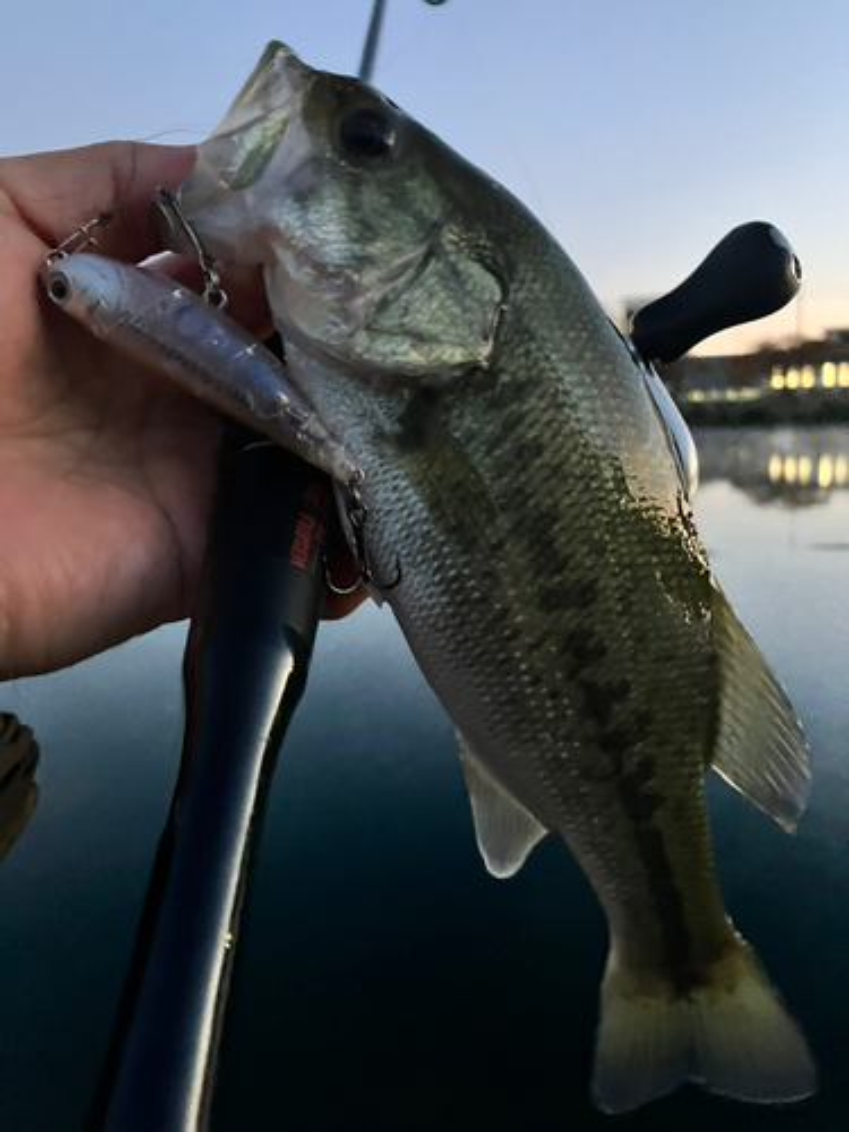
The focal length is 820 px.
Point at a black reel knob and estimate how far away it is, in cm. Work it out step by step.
Position in the image: (721, 293)
Endpoints: (637, 349), (791, 247)
Size in the image = sqrt((791 - 637)^2 + (349 - 247)^2) = 185 px
True size ≈ 4.6 cm
Distance from the camera = focal length * true size / size in the image = 820 * 4.6 / 185 = 20.4 cm
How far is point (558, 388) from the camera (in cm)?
20.6
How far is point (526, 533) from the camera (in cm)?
20.4
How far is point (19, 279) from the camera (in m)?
0.212
